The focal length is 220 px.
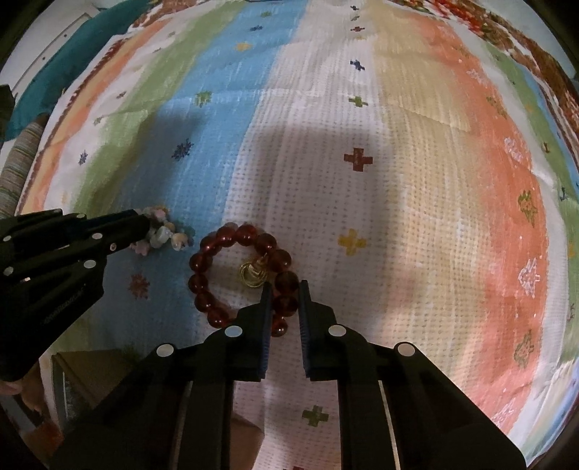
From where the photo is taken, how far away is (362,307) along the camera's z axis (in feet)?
0.385

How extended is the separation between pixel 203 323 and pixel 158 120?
0.652 feet

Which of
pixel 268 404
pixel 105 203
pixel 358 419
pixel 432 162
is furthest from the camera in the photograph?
pixel 105 203

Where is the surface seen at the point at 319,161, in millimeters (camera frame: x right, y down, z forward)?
(21, -50, 142)

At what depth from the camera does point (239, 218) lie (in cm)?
13.9

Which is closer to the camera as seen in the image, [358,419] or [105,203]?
[358,419]

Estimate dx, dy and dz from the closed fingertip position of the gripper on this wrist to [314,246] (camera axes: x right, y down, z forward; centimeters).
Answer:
(1.4, -3.0, 0.0)

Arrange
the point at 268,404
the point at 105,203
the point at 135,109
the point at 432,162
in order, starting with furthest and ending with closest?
the point at 135,109 > the point at 105,203 > the point at 432,162 > the point at 268,404

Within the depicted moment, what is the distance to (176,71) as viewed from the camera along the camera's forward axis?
7.87 inches

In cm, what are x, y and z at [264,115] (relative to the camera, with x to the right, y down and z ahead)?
(-1.9, -9.6, 15.7)

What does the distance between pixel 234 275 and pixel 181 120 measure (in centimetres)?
15.4

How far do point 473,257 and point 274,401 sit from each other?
0.164 metres

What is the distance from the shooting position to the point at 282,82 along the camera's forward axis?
16.5 cm

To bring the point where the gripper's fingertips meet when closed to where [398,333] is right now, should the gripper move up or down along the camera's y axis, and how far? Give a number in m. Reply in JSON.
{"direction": "down", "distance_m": 0.021}

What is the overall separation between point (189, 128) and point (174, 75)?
4.92 inches

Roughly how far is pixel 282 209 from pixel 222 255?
0.155ft

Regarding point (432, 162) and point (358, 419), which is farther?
point (432, 162)

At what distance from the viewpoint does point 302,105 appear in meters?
0.156

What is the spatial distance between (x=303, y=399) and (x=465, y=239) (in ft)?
0.494

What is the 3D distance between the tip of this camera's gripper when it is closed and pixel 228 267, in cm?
4.3

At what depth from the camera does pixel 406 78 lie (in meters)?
0.156

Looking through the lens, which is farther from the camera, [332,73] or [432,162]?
[332,73]

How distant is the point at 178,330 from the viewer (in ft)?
0.417

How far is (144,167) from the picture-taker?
164 mm

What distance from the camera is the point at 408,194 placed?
130mm

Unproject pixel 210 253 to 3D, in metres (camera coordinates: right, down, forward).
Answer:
(-0.050, 0.011, 0.135)

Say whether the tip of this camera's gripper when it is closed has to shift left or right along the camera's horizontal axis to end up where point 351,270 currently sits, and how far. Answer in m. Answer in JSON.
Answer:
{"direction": "right", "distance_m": 0.035}
